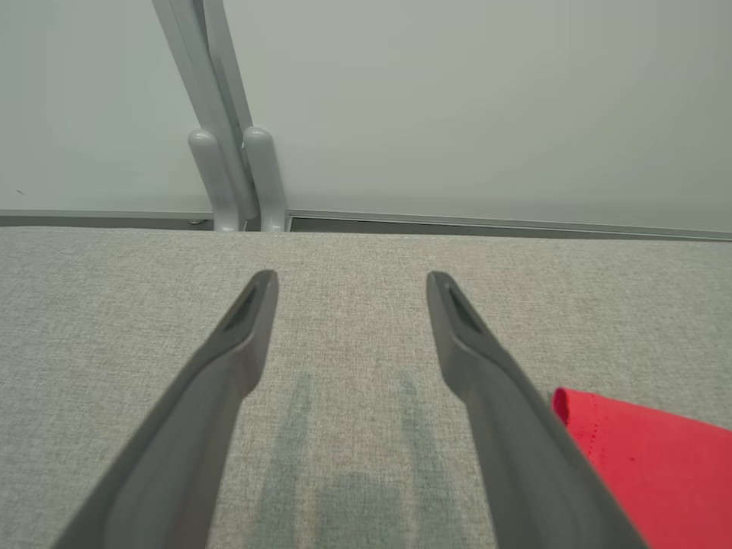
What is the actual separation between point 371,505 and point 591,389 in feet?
0.35

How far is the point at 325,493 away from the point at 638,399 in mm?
139

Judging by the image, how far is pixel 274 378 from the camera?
159mm

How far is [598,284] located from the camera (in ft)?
0.67

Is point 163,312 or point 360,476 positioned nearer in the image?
point 360,476

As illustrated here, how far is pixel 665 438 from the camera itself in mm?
153

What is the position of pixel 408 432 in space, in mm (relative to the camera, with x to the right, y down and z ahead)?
(17, 63, 152)

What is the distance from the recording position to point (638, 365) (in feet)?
0.58

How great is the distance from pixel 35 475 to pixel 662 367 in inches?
10.64

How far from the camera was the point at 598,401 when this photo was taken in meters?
0.16

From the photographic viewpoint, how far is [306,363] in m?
0.16

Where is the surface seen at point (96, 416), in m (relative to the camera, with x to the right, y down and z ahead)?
(-0.112, 0.059, 0.146)

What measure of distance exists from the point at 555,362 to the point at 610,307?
4.8 cm

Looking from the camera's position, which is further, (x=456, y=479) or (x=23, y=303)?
(x=23, y=303)

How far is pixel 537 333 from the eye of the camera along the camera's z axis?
182 mm

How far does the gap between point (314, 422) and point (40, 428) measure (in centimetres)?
11.4

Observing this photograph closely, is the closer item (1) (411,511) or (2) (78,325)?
(1) (411,511)

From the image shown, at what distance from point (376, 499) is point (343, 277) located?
0.323 feet

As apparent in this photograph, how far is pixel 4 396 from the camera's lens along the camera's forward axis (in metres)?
0.15

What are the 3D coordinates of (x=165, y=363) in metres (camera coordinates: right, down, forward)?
(-0.090, 0.040, 0.161)

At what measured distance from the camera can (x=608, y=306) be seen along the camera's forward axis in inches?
7.68
